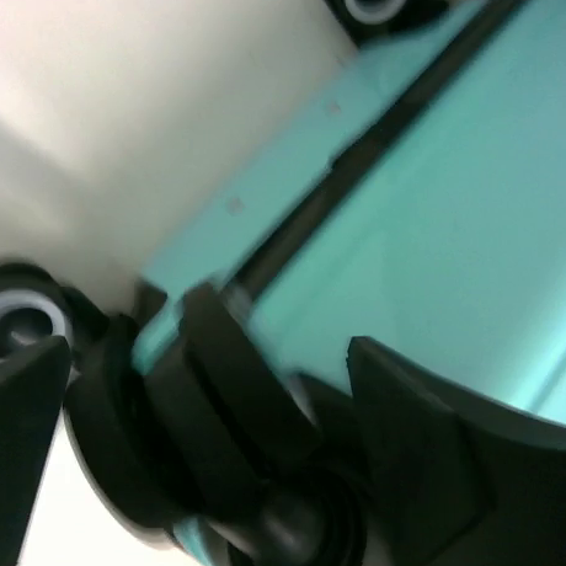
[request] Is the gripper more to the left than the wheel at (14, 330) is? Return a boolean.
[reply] False
